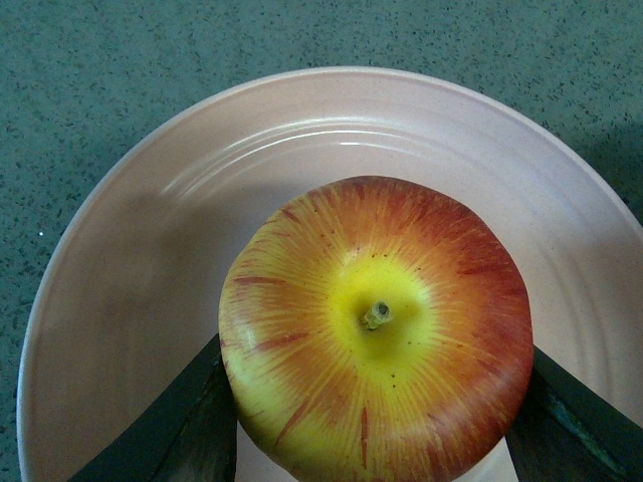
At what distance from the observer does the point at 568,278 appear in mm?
141

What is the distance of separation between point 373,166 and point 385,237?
0.09 metres

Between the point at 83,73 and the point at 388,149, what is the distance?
15.4 cm

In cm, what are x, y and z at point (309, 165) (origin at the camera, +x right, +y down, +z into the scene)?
(-0.5, -3.3, 16.1)

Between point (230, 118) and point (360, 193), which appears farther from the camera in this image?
point (230, 118)

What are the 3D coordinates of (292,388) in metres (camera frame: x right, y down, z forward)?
(-0.005, 0.025, 0.070)

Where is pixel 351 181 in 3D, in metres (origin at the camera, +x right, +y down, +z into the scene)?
(0.007, -0.015, 0.090)

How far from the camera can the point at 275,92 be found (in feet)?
0.50

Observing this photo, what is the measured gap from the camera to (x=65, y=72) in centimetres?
19.5

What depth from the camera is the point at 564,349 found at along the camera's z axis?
0.14m

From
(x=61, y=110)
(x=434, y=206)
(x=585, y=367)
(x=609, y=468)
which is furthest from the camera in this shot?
(x=61, y=110)

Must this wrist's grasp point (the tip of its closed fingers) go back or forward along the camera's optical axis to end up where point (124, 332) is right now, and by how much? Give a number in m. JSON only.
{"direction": "forward", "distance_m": 0.027}

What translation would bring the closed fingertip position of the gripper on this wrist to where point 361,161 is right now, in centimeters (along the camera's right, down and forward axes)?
(0.7, -5.6, 6.1)

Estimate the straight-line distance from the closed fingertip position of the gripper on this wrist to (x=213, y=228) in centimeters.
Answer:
7.4

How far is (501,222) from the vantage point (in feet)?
0.50

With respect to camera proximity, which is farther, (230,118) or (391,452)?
(230,118)

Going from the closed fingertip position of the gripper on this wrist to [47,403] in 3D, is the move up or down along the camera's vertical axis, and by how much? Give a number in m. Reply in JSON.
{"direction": "down", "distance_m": 0.021}

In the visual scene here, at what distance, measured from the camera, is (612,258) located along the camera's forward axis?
13.3cm

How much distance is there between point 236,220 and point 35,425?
0.281 ft

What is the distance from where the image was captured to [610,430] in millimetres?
65

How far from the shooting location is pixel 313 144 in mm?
162

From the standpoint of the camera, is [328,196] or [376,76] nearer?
[328,196]

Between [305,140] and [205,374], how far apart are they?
0.11 meters

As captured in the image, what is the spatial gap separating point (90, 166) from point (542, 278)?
18.9cm

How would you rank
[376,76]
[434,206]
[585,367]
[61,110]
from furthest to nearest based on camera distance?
1. [61,110]
2. [376,76]
3. [585,367]
4. [434,206]

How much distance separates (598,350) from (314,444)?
112 mm

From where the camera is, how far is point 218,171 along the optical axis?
0.502 feet
